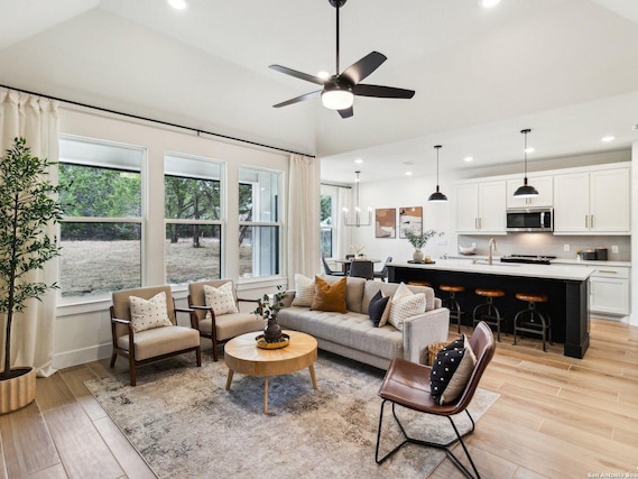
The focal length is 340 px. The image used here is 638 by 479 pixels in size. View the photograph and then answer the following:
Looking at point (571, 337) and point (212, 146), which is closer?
point (571, 337)

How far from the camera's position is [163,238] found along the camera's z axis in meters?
4.47

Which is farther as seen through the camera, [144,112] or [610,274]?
[610,274]

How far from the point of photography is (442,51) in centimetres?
415

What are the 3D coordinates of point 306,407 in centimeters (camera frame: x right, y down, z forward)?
(-10, 140, 282)

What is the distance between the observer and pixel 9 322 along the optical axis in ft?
9.57

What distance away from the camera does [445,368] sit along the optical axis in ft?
6.88

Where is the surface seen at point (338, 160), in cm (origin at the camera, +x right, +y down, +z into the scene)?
(39, -159, 687)

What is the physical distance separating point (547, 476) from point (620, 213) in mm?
5356

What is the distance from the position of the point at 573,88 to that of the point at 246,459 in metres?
4.68

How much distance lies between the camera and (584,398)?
292 centimetres

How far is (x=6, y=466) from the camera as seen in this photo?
217cm

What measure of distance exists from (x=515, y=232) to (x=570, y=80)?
3.88 metres

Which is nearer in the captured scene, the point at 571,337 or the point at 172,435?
the point at 172,435

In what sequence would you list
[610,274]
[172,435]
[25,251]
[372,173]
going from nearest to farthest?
1. [172,435]
2. [25,251]
3. [610,274]
4. [372,173]

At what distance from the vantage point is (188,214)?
15.9ft

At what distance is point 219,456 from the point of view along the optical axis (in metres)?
2.23

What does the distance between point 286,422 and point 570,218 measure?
6136 millimetres

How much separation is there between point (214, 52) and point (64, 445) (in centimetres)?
442

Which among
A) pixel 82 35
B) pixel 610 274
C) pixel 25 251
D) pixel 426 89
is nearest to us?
pixel 25 251

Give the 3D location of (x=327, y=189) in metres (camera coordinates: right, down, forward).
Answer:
(0.25, -1.41, 9.46)

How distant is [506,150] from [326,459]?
5837mm

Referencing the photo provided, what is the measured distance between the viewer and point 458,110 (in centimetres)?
450
